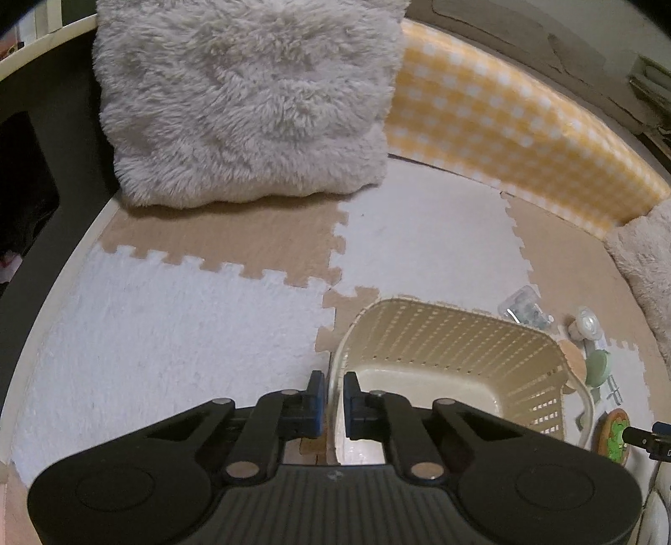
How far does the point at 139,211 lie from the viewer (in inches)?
13.18

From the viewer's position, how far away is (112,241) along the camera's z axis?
1.001 feet

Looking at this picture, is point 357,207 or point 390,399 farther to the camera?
point 357,207

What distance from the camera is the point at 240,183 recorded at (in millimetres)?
312

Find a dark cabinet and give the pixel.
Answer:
(25, 168)

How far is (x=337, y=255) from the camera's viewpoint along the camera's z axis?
347 millimetres

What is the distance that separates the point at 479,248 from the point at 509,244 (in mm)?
71

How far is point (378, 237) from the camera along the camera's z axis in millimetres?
373

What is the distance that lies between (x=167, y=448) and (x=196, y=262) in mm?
282

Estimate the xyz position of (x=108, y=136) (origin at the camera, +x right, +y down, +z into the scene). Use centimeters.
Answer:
(-25.4, -18.9, 24.4)

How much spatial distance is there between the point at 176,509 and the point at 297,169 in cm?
33.1

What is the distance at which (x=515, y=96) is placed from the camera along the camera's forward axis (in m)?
0.33

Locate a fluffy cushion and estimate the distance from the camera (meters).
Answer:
[248, 97], 0.247 meters

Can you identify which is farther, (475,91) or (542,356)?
(475,91)

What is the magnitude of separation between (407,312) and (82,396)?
297 millimetres

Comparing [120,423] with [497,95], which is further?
[497,95]

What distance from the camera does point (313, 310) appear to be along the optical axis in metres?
0.30

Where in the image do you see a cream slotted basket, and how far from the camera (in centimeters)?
[453,348], 25.3 centimeters

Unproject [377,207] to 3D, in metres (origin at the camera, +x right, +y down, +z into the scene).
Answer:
(0.058, -0.130, 0.404)

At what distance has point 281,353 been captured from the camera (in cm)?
27.6
